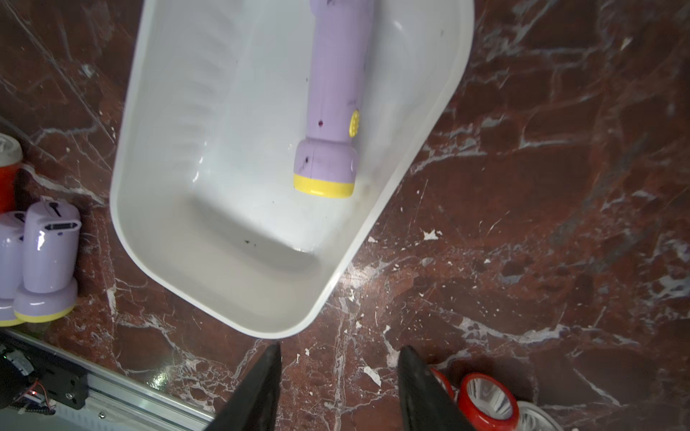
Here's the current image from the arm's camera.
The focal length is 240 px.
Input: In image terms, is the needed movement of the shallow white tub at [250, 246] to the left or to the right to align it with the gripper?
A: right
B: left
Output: A
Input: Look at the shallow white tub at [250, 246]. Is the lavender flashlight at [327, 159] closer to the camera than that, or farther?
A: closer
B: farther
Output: A
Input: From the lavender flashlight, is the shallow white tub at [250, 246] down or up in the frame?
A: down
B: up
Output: A
